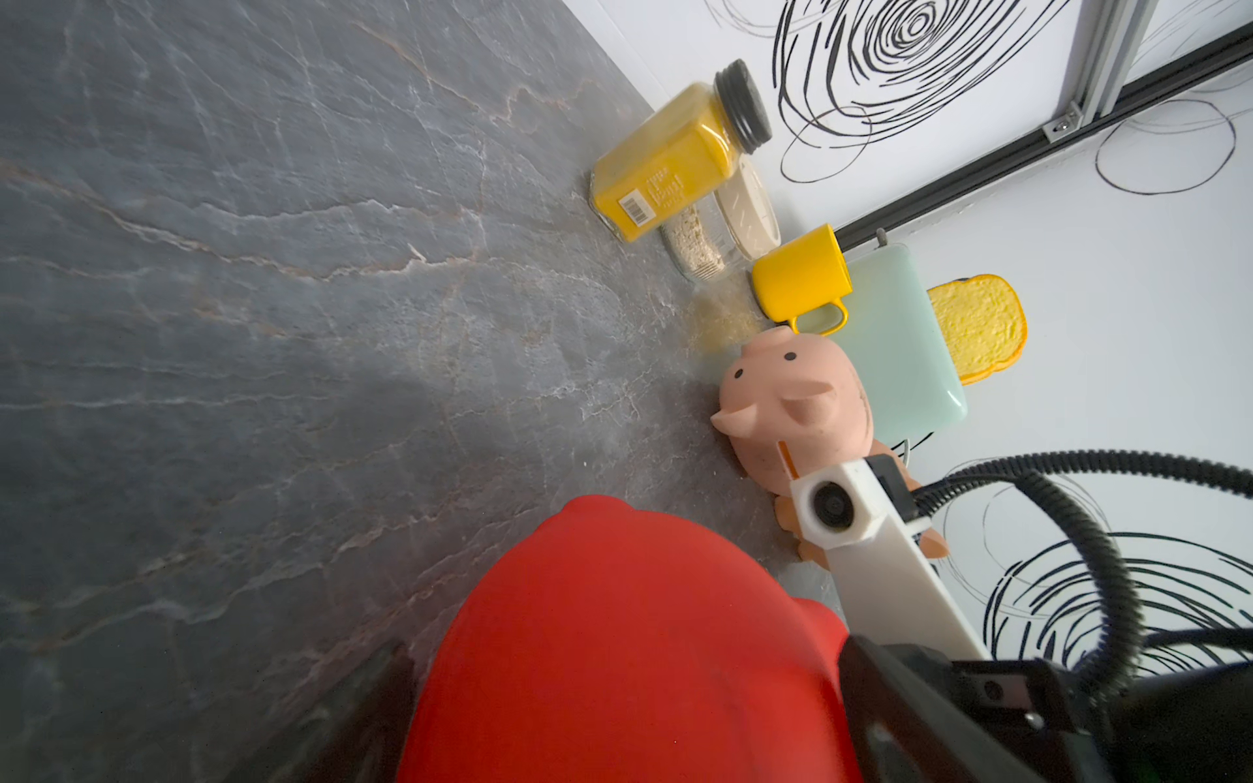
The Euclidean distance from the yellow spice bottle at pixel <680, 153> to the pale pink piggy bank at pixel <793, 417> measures 165 mm.
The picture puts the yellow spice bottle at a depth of 245 mm.
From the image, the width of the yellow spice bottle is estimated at 53 mm.
